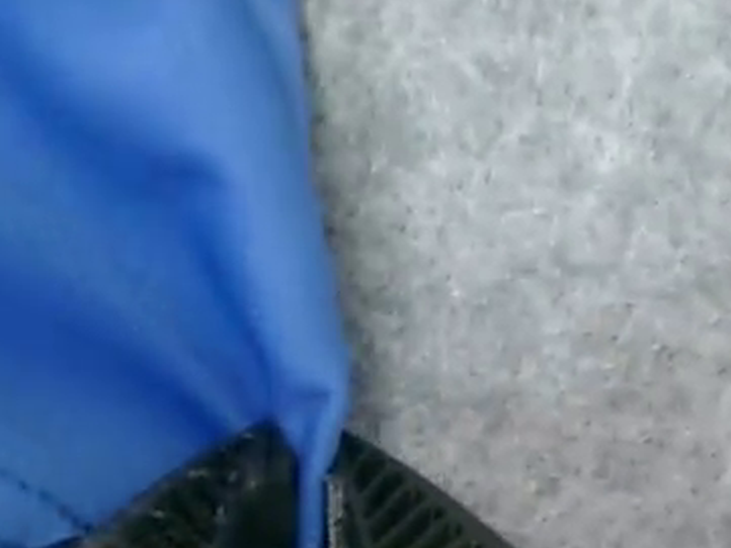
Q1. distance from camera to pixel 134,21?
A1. Roughly 11.4 cm.

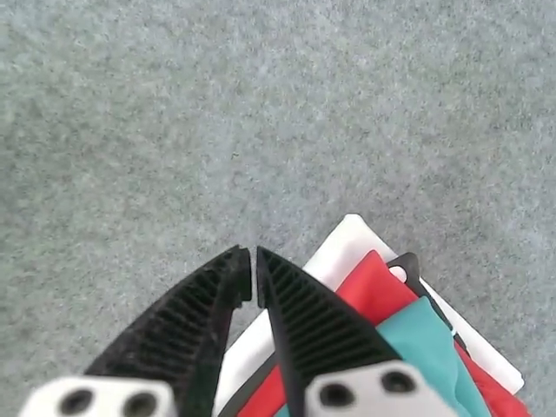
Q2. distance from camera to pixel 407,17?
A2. Roughly 22.9 cm.

